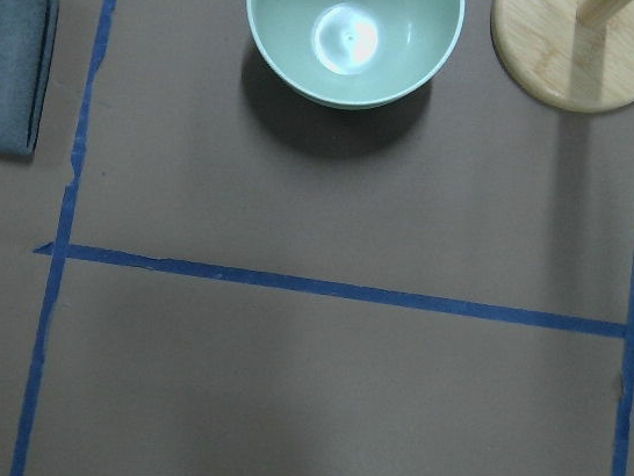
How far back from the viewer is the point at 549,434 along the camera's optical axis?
0.371 metres

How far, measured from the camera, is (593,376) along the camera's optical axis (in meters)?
0.374

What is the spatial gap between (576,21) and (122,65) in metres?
0.325

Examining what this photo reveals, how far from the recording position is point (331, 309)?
14.71 inches

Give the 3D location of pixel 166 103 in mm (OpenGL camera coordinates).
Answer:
(-108, 96, -381)

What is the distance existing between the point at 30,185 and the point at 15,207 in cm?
1.9

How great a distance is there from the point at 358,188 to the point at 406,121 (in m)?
0.060

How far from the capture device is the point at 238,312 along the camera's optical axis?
0.373 m

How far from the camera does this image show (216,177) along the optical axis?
0.378m

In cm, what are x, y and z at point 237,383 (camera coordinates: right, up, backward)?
(-5.5, -10.0, -36.9)

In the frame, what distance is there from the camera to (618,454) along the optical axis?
0.371 meters

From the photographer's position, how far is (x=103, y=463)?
365 millimetres

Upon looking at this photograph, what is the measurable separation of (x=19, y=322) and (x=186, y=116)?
18.5cm

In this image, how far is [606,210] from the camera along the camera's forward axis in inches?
15.00

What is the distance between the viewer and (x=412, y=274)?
37.6cm

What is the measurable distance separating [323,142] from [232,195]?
0.245ft

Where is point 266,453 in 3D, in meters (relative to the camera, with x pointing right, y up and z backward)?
(-0.034, -0.146, -0.367)

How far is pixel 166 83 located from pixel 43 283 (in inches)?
6.53
